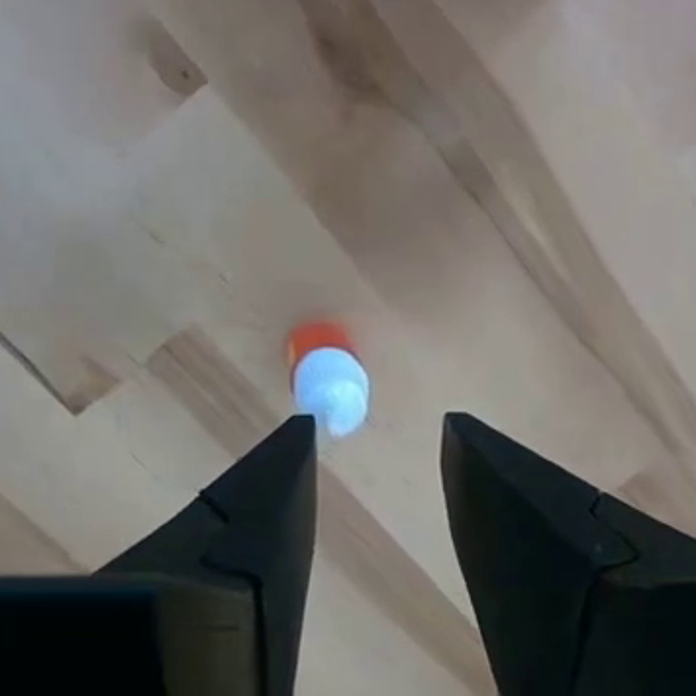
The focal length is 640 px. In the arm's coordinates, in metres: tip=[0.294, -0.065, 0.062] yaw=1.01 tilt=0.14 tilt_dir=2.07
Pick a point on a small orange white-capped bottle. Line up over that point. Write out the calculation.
Small orange white-capped bottle: pixel (326, 383)
Spot straight below the gripper: (360, 360)
Gap right in the image: about -0.009 m
Gap up in the image: about -0.003 m
Image right, in the arm's axes = (cos(yaw), sin(yaw)) = (cos(1.01), sin(1.01)) = (0.532, 0.847)
Image up, in the arm's axes = (-sin(yaw), cos(yaw)) = (-0.847, 0.532)
Move = gap right * image right + gap up * image up = -0.009 * (0.532, 0.847) + (-0.003) * (-0.847, 0.532) = (-0.002, -0.009) m
Target = tip + move = (0.294, -0.065) + (-0.002, -0.009) = (0.292, -0.074) m
Length of the move = sqrt((-0.002)^2 + (-0.009)^2) = 0.009 m
Lined up before the move (within 0.02 m)? 0.009 < 0.02, so yes
